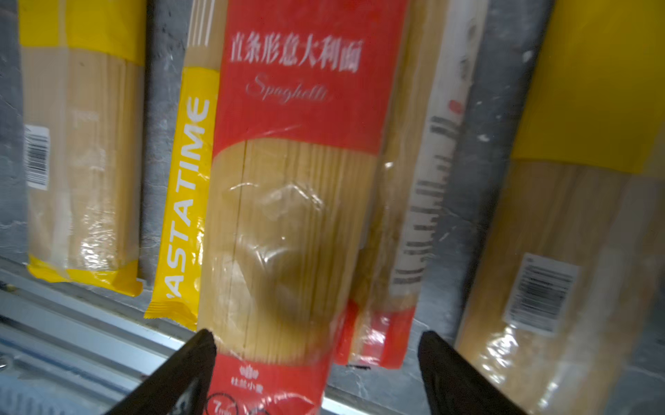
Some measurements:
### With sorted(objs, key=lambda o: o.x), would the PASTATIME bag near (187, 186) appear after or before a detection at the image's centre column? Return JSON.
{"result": "before"}

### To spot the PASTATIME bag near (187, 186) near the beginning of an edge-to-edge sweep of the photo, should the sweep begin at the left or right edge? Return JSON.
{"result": "left"}

